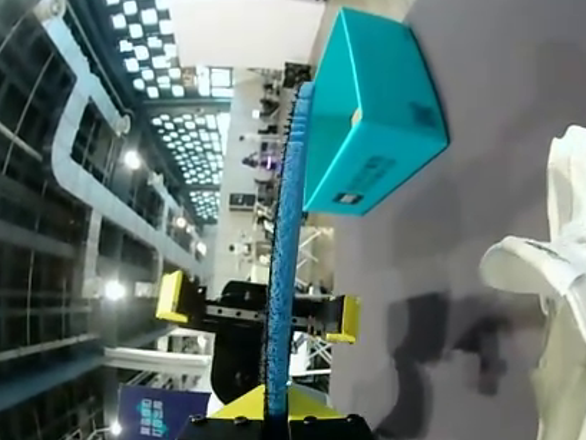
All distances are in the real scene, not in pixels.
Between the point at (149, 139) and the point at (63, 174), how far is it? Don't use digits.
three hundred twenty-six centimetres
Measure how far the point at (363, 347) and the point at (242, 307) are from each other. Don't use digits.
forty-nine centimetres
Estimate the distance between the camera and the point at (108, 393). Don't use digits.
five hundred forty-eight centimetres
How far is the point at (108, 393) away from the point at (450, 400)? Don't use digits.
eight hundred four centimetres
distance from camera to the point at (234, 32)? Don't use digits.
four hundred fifty centimetres
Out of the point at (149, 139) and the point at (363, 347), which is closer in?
the point at (363, 347)
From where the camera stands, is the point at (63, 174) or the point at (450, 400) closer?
the point at (450, 400)
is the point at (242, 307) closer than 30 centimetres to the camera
yep
